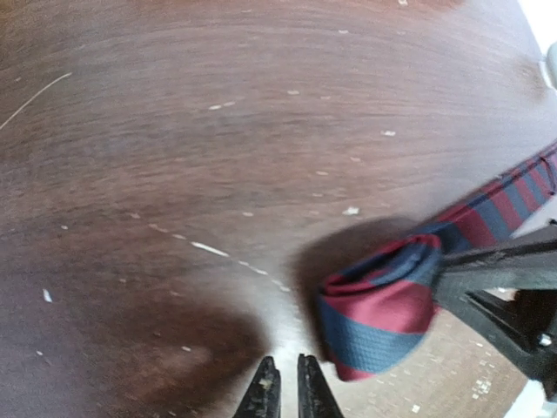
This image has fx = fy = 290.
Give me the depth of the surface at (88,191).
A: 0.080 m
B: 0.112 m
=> A
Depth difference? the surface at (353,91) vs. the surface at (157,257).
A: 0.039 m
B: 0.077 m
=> A
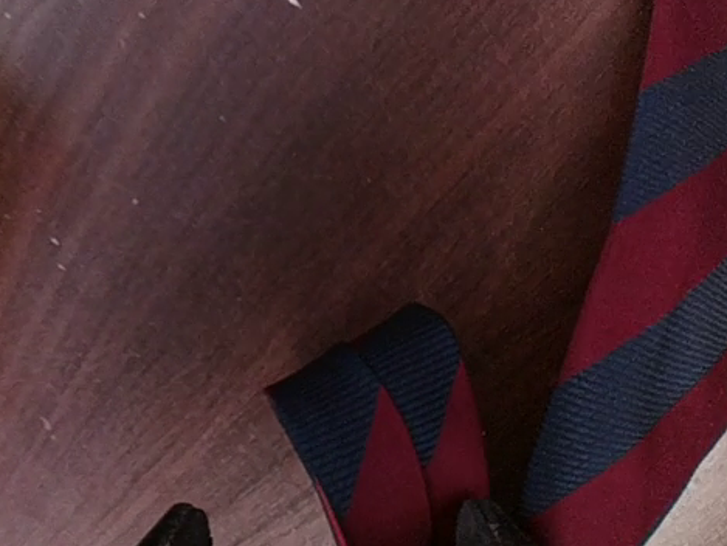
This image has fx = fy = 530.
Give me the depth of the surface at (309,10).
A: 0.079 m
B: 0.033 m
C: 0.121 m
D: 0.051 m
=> C
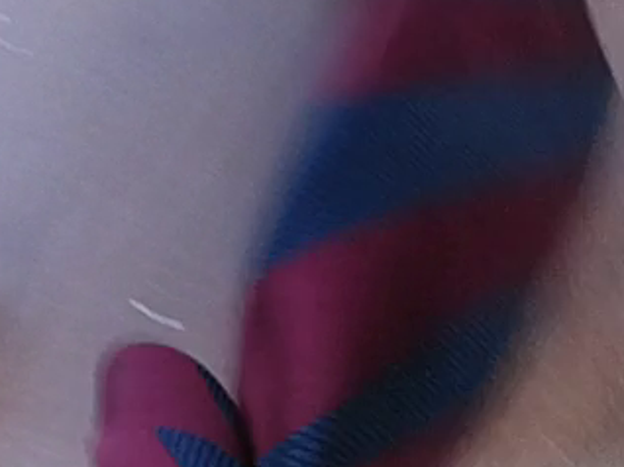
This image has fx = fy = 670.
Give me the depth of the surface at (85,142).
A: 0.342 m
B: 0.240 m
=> B
